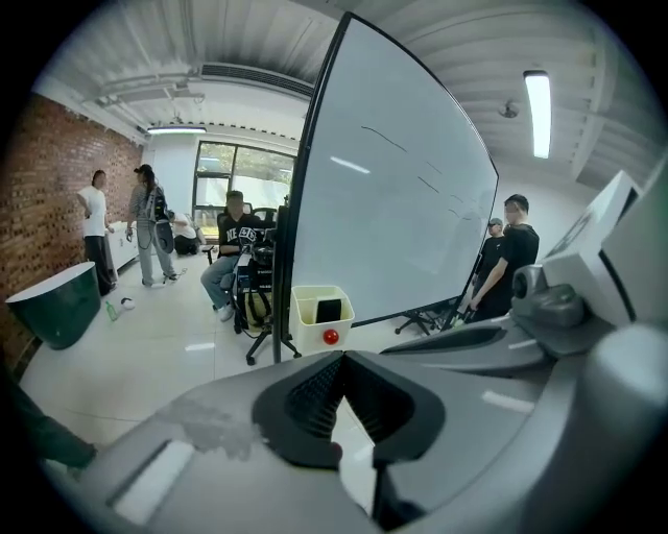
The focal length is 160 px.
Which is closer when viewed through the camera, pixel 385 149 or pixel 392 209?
pixel 385 149

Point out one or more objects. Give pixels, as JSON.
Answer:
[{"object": "black eraser", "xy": [331, 310]}]

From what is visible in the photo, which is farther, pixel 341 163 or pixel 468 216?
pixel 468 216

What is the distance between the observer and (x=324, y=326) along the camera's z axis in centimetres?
30.2

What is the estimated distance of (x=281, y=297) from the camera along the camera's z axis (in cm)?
34.6

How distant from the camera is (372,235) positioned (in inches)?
16.07

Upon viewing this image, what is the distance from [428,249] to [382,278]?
23.3cm

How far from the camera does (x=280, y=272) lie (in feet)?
1.07

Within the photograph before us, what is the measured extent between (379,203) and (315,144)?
20.6cm

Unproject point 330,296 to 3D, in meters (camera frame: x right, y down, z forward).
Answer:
(-0.015, 0.078, 0.408)

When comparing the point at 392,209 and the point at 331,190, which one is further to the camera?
the point at 392,209

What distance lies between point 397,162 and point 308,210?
268 millimetres

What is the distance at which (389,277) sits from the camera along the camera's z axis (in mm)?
509

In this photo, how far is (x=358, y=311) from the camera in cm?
50.4

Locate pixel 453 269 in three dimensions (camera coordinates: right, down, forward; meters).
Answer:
(0.629, 0.013, 0.730)

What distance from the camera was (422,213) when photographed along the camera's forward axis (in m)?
0.46

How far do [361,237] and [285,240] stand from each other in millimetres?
192

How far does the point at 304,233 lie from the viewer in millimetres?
328
